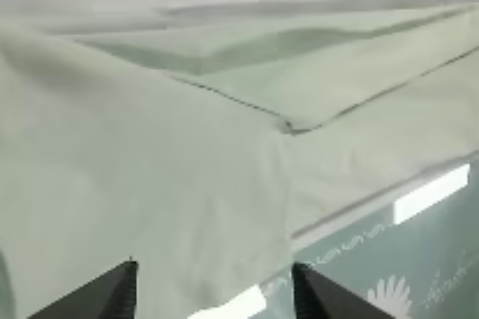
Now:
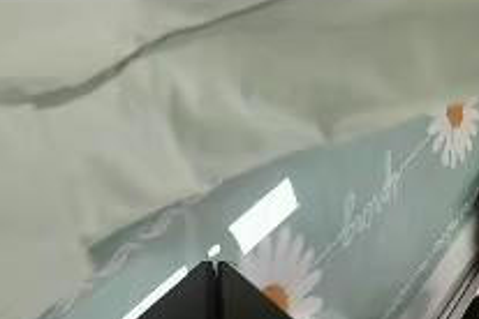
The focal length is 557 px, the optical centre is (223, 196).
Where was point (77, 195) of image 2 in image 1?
[323, 205]
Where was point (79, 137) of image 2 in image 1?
[334, 169]
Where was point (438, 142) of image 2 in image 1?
out of view
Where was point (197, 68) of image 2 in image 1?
[393, 149]
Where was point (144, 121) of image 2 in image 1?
[362, 172]
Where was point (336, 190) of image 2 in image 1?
[431, 265]
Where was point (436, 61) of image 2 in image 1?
out of view
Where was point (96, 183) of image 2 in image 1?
[332, 201]
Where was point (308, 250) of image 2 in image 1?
[408, 301]
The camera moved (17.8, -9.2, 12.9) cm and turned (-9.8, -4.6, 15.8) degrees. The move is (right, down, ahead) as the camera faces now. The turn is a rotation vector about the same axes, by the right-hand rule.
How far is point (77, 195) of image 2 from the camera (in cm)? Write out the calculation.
Match in image 1: (323, 205)
Lens distortion: small
With the camera's turn undone = (323, 205) rotated by (9.8, 4.6, -15.8) degrees = (357, 74)
Shift in x = 357 - 77 = 280 px
Pixels from centre = 357 - 223 = 134 px
Depth = (focal length * move right - pixels from centre * move ahead) / shift = (557 * 17.8 - 134 * 12.9) / 280 = (9914.6 - 1728.6) / 280 = 8186 / 280 = 29.2 cm
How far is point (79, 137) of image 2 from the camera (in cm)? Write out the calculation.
Match in image 1: (334, 169)
Lens distortion: small
With the camera's turn undone = (334, 169) rotated by (9.8, 4.6, -15.8) degrees = (359, 34)
Shift in x = 359 - 79 = 280 px
Pixels from centre = 359 - 223 = 136 px
Depth = (focal length * move right - pixels from centre * move ahead) / shift = (557 * 17.8 - 136 * 12.9) / 280 = (9914.6 - 1754.4) / 280 = 8160.2 / 280 = 29.1 cm
